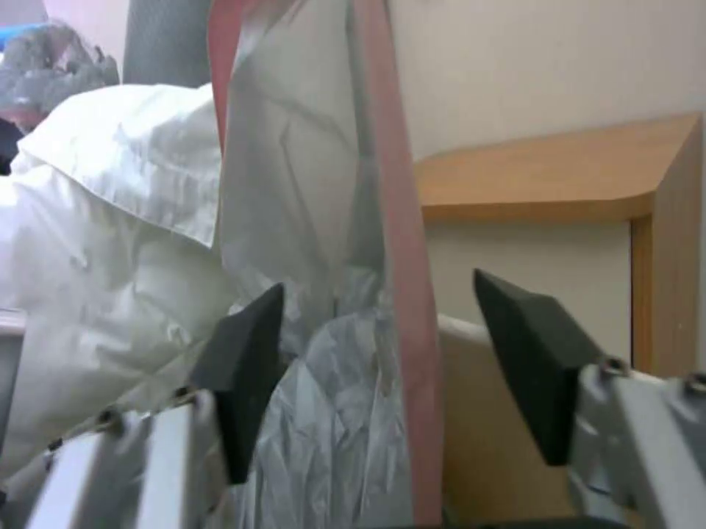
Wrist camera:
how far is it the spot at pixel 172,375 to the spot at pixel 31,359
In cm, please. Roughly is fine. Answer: Looks like 14 centimeters.
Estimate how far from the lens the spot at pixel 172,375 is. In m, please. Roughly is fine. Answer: The camera is 0.45 meters from the spot at pixel 172,375.
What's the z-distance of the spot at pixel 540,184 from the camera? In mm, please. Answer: Around 343 millimeters.
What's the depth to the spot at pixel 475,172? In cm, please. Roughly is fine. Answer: 48 centimeters or so.
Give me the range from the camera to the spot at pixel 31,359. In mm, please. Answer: Maybe 369 millimeters.
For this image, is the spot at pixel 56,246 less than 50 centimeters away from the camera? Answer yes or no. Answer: Yes
